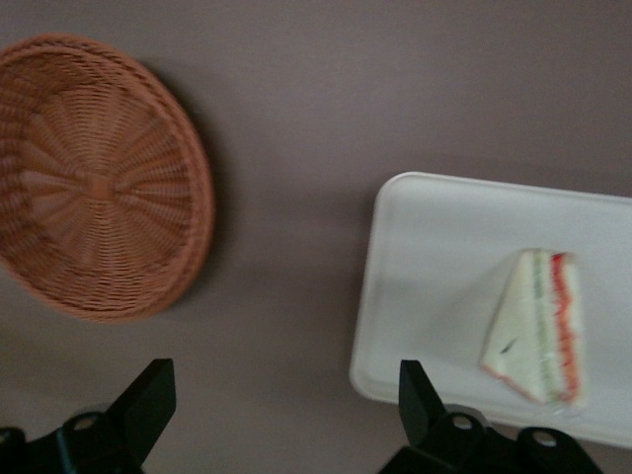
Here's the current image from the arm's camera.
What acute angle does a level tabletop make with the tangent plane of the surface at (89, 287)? roughly 55 degrees
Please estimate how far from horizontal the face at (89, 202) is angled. roughly 1 degree
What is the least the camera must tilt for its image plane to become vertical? roughly 72 degrees
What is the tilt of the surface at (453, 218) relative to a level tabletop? roughly 0 degrees
